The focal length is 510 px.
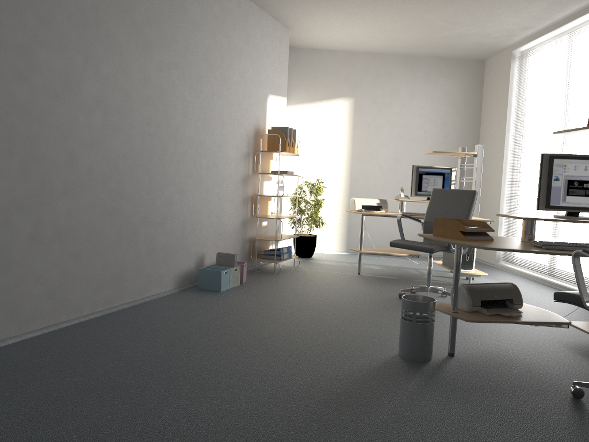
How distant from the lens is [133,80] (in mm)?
3934

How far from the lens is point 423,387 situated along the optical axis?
8.80ft

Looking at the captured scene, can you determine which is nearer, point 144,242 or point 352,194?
point 144,242

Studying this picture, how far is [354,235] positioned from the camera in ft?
25.3

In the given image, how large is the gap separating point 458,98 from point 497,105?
2.13 ft

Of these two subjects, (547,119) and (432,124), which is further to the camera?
(432,124)

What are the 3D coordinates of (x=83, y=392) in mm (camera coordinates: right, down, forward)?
(-1004, 818, 2430)

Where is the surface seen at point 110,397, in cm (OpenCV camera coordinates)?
(-87, 83, 239)

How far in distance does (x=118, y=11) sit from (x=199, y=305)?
233 centimetres

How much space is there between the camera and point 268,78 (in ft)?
20.1

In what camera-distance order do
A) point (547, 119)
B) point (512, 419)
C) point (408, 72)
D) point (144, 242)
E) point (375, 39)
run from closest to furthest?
1. point (512, 419)
2. point (144, 242)
3. point (547, 119)
4. point (375, 39)
5. point (408, 72)

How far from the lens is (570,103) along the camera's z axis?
230 inches

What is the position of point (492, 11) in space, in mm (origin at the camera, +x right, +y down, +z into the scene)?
(2160, -2280, 5561)

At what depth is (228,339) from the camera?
3341 mm

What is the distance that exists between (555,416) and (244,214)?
3.97m

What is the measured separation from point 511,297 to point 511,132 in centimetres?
432

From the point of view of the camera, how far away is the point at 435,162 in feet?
25.3

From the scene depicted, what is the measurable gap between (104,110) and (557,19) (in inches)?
196

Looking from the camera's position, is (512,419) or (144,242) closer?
(512,419)

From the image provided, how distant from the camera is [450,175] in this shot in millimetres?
6059

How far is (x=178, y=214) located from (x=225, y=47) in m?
1.82

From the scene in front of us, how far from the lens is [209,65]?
4911 millimetres

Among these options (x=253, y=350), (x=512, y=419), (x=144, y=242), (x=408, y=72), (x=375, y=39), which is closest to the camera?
(x=512, y=419)
